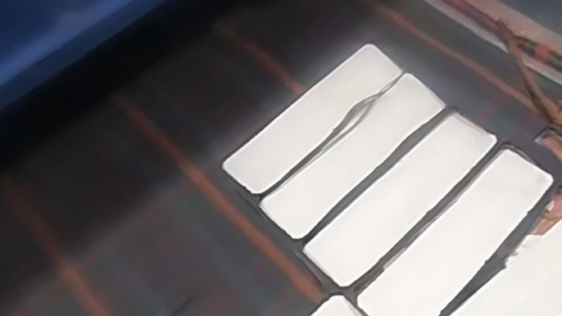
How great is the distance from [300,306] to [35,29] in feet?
1.064

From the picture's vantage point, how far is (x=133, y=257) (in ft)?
1.620

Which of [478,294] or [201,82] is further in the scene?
[201,82]

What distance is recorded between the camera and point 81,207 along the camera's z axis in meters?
0.526

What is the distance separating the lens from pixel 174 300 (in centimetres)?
47.7

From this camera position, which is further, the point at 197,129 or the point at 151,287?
the point at 197,129

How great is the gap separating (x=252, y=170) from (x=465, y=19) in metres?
0.273

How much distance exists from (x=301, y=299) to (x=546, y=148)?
260mm

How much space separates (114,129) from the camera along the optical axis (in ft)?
1.859

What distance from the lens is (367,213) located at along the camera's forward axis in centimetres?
51.8

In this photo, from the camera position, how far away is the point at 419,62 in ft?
1.950

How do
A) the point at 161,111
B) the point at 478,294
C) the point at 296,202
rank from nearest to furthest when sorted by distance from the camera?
1. the point at 478,294
2. the point at 296,202
3. the point at 161,111

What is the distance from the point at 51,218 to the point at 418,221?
1.061 feet

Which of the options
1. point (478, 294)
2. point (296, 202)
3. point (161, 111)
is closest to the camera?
point (478, 294)

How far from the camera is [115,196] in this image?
528 millimetres

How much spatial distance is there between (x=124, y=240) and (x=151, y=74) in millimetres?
186

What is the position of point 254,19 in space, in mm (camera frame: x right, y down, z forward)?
(-29, -151, 638)

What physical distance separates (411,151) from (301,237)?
134 mm

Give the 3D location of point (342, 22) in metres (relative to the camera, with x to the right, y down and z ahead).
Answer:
(0.066, -0.145, 0.631)

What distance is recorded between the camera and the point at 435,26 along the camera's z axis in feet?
1.977

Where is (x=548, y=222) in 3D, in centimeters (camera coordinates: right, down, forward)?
(22.9, 5.5, 50.4)

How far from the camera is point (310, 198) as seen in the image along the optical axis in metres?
0.528
